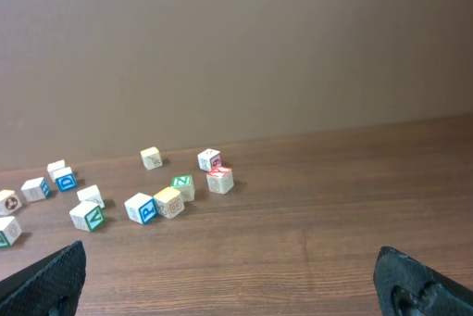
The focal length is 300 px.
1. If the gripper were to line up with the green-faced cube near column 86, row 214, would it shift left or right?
The green-faced cube near column 86, row 214 is positioned to the gripper's left.
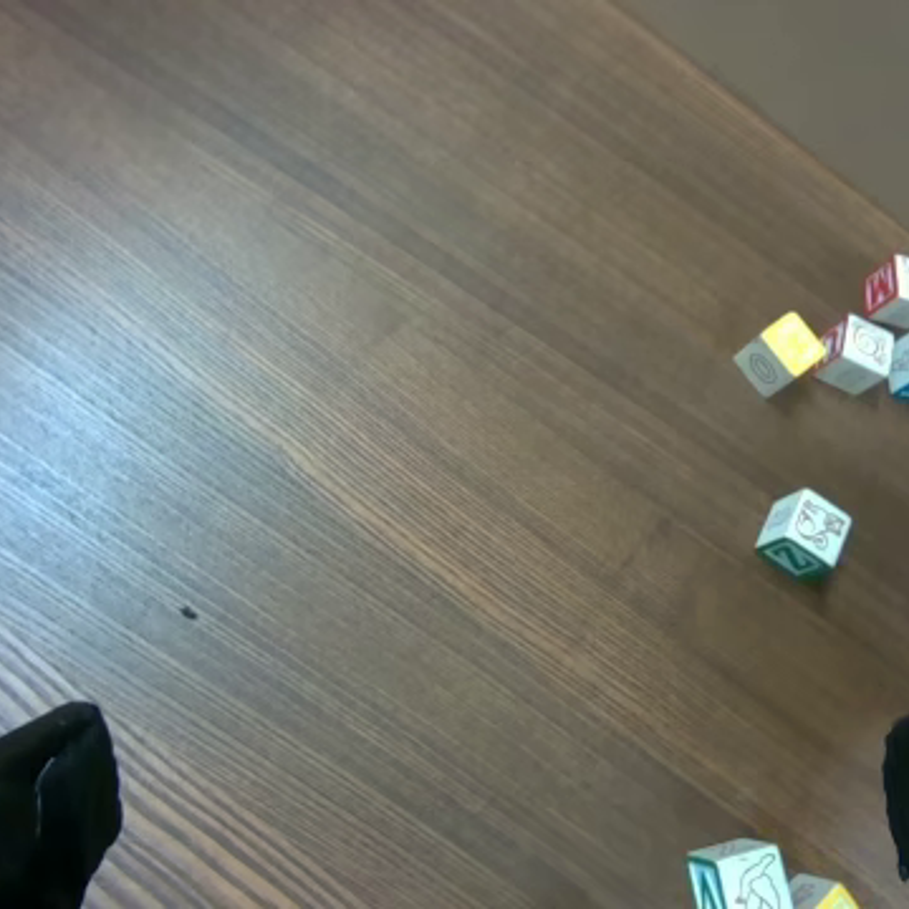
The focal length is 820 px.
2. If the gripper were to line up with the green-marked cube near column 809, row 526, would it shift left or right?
The green-marked cube near column 809, row 526 is positioned to the gripper's right.
